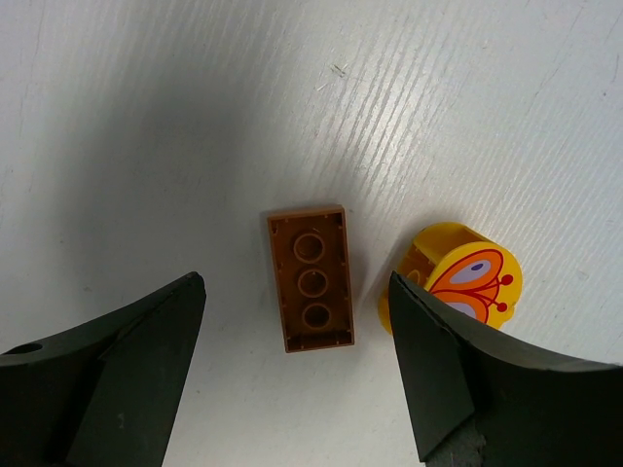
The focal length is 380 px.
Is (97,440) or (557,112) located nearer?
(97,440)

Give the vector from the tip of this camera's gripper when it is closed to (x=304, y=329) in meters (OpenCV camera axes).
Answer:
(0.003, 0.024, 0.024)

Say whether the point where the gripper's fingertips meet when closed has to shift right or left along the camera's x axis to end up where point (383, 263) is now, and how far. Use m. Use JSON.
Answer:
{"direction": "right", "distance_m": 0.039}

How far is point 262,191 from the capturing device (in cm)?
16.3

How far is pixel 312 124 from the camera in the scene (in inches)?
6.15

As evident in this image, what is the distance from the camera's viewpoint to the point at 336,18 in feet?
0.48

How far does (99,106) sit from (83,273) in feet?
0.24

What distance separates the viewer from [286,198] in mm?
165

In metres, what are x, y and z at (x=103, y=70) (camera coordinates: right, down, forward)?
(-0.081, -0.065, 0.146)

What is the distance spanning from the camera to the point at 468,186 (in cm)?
16.8

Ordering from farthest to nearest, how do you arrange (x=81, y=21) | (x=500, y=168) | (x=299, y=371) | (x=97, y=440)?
(x=299, y=371) → (x=500, y=168) → (x=81, y=21) → (x=97, y=440)

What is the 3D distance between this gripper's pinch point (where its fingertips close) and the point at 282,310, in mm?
23

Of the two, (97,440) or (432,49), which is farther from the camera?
(432,49)

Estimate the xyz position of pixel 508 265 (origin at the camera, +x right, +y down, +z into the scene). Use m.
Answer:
(0.076, 0.010, 0.146)

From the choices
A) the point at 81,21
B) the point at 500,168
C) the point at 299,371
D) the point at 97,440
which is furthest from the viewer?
the point at 299,371

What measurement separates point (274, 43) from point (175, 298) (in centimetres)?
10.2

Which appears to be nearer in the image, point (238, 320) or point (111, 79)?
point (111, 79)

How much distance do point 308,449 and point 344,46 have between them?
7.85 inches

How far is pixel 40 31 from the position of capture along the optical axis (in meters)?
0.14

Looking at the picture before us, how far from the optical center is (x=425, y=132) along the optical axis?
6.29 inches

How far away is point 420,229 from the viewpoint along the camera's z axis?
17.2 centimetres

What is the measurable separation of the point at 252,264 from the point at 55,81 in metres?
0.11

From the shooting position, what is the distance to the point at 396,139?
160 mm

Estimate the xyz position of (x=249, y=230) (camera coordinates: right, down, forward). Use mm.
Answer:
(-27, -4, 168)

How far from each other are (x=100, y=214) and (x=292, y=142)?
88 mm

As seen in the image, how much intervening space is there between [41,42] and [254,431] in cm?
19.9

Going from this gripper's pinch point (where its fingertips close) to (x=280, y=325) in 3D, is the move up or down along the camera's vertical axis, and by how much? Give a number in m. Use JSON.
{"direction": "down", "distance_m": 0.025}
